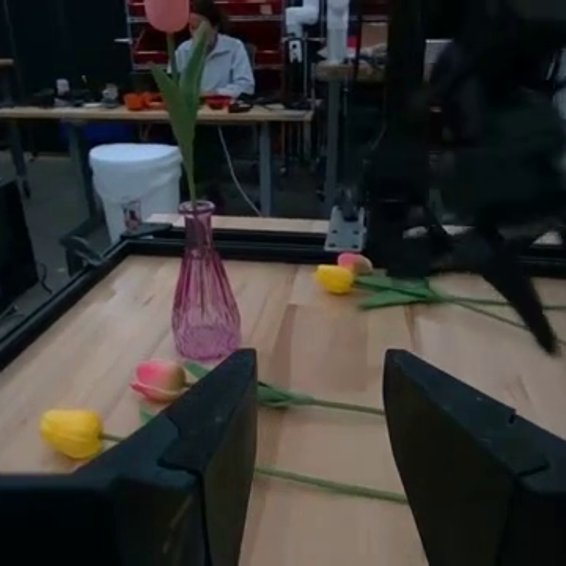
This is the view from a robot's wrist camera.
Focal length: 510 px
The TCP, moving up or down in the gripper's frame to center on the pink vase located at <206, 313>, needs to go 13.3cm down.
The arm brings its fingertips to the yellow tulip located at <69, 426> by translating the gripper 16.6cm to the left, 16.8cm down and 21.8cm forward.
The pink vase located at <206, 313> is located 38.5cm from the end effector's fingertips.
